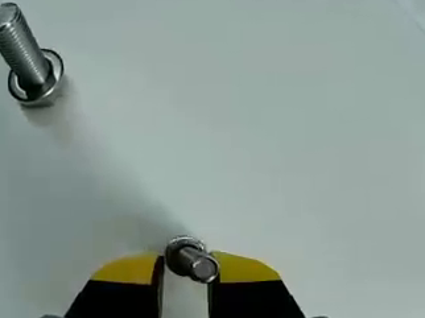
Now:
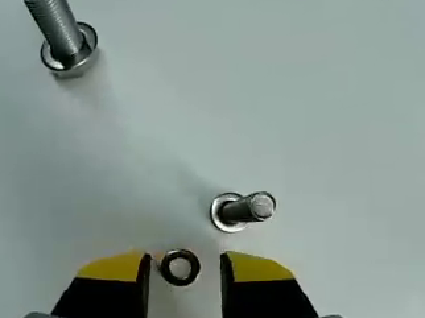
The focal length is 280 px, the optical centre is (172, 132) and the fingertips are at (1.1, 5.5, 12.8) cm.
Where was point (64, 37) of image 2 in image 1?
[29, 67]
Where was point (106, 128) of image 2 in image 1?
[74, 156]
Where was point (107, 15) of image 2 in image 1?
[84, 30]
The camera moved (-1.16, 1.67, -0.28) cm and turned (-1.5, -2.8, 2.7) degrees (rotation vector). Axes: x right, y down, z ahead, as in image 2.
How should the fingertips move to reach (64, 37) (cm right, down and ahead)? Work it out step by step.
Match in image 1: (29, 67)
Lens distortion: too large to triangulate
Depth by eye ≈ 13.5 cm
Right of the camera ≈ -5.8 cm
Down from the camera ≈ -5.1 cm
Offset = (right, down, depth) − fingertips = (-5.8, -5.1, 13.5) − (1.1, 5.5, 12.8) = (-6.9, -10.6, 0.7) cm
Between the fingers? no
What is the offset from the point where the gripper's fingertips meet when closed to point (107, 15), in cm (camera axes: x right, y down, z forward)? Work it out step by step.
Match in image 1: (84, 30)
Lens distortion: too large to triangulate
Depth by eye ≈ 18.1 cm
Right of the camera ≈ -4.6 cm
Down from the camera ≈ -8.3 cm
Offset = (right, down, depth) − fingertips = (-4.6, -8.3, 18.1) − (1.1, 5.5, 12.8) = (-5.7, -13.8, 5.3) cm
Between the fingers? no
